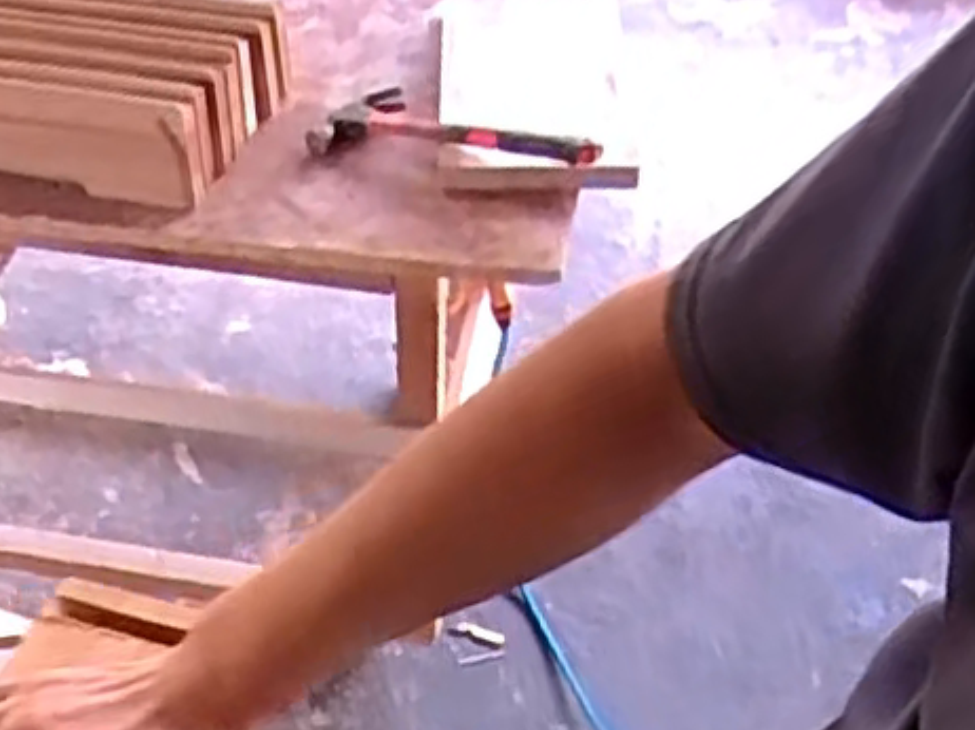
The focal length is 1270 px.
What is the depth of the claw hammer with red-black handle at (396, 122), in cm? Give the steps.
Endpoints: (306, 133), (599, 144)
Real size: about 25.8 cm
Size in the image = sqrt((599 - 306)^2 + (144 - 133)^2) = 293 px
Depth = focal length * real size / size in the image = 1270 * 25.8 / 293 = 111.8 cm
